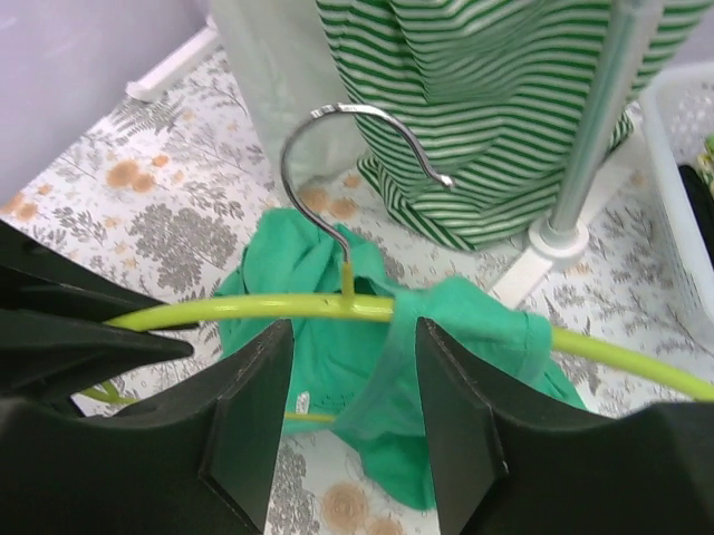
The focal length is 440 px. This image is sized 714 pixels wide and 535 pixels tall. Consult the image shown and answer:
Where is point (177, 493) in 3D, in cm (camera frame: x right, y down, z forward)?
(-2.5, 3.1, 6.0)

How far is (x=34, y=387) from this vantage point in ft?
0.690

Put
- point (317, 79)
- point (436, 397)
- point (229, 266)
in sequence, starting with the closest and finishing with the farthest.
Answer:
point (436, 397)
point (317, 79)
point (229, 266)

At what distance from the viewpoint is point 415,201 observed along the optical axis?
437mm

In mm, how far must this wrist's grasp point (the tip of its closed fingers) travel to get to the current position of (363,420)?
113

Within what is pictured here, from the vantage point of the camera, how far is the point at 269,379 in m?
0.109

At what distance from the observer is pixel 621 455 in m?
0.039

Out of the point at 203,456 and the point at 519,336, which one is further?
the point at 519,336

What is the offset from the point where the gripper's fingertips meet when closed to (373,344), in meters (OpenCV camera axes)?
(0.015, 0.042, 0.221)

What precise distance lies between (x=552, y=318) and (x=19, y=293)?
1.344ft

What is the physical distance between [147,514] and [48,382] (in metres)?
0.205

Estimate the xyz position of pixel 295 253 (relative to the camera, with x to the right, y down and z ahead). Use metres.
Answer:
(-0.059, -0.018, 0.416)

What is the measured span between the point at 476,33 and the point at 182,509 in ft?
0.998

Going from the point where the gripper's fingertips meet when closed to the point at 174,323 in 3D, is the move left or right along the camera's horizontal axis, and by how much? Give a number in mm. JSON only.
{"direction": "left", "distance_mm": 83}

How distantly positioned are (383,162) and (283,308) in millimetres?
246

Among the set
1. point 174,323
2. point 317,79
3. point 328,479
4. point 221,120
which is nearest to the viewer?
point 174,323

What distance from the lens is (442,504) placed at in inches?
4.06

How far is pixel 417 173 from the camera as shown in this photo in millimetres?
398

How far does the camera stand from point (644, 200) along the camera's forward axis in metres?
0.456

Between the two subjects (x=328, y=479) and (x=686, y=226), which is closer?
(x=686, y=226)

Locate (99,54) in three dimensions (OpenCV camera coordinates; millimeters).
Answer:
(-378, -321, 635)

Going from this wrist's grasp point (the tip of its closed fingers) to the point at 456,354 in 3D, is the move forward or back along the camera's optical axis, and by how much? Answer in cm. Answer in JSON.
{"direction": "back", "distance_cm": 4.3}

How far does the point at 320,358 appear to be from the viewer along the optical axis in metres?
0.384

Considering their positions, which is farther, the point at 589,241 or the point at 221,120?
the point at 221,120

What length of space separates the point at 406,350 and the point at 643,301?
1.118ft

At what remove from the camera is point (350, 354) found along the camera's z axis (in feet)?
1.234

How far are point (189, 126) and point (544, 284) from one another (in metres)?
0.508
